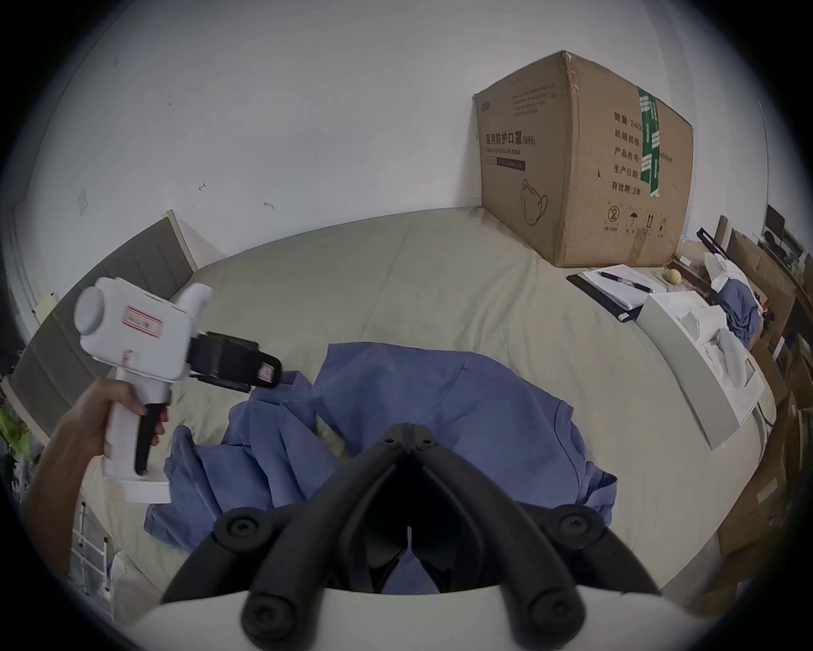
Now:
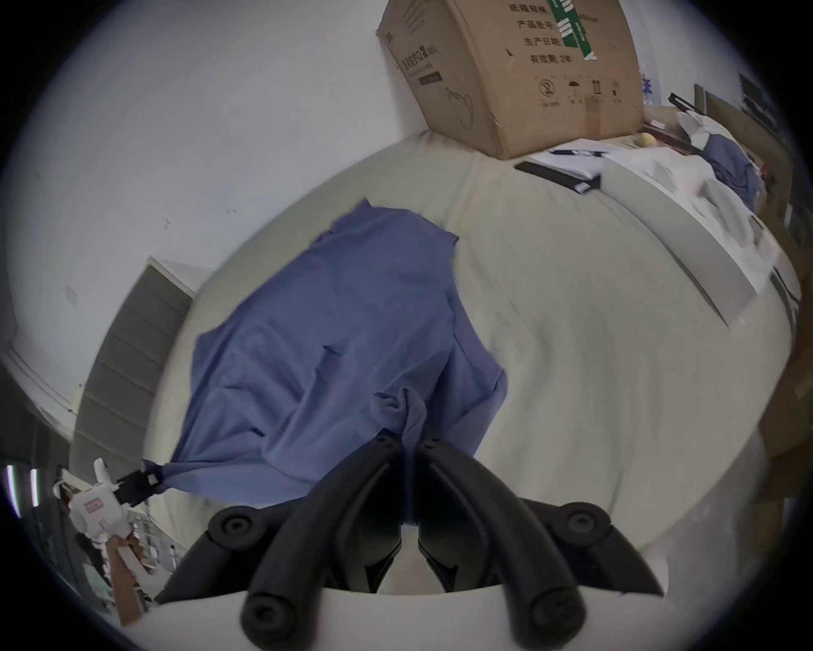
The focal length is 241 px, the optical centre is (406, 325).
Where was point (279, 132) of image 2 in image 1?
[347, 150]
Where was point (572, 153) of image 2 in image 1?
[617, 279]
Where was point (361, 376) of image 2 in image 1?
hidden
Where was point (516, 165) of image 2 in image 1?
[568, 277]
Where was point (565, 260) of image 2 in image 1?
[607, 382]
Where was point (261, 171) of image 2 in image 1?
[313, 180]
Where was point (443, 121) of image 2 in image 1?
[503, 205]
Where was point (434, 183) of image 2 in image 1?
[493, 268]
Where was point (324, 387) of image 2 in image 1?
hidden
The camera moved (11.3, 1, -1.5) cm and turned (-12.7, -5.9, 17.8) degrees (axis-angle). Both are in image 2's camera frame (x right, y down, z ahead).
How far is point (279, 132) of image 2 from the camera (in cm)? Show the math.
Same point in image 1: (347, 150)
Lens distortion: too large to triangulate
Depth ≈ 65.8 cm
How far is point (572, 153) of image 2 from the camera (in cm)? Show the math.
Same point in image 1: (617, 279)
Lens distortion: too large to triangulate
Depth ≈ 30.6 cm
